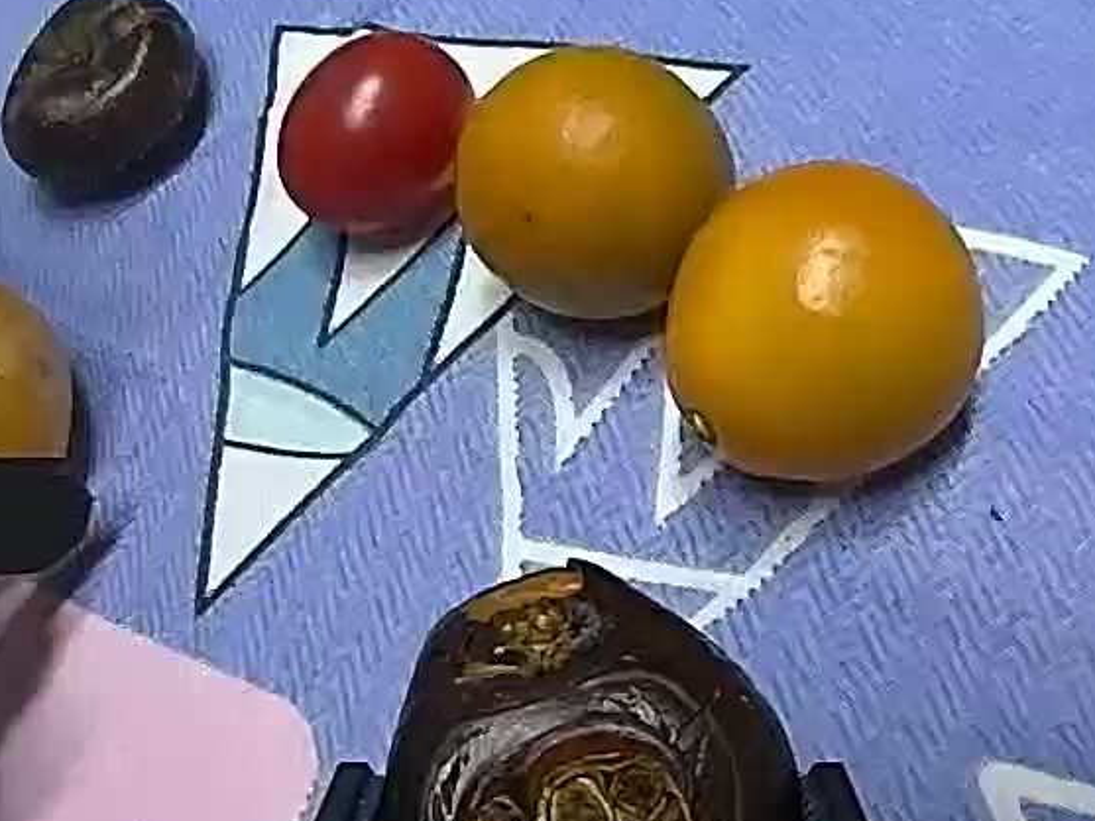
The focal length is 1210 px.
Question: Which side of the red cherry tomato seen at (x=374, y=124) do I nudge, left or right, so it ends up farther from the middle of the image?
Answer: right

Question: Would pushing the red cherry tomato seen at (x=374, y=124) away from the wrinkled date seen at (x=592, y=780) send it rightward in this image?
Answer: no

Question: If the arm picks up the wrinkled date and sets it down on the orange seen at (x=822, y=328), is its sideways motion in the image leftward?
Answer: no

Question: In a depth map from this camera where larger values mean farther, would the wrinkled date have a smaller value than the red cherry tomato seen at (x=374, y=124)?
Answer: yes

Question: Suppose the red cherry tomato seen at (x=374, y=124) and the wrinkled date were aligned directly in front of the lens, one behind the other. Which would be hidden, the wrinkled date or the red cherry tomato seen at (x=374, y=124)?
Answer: the red cherry tomato

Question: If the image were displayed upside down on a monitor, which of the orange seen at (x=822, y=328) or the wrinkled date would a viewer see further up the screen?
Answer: the wrinkled date

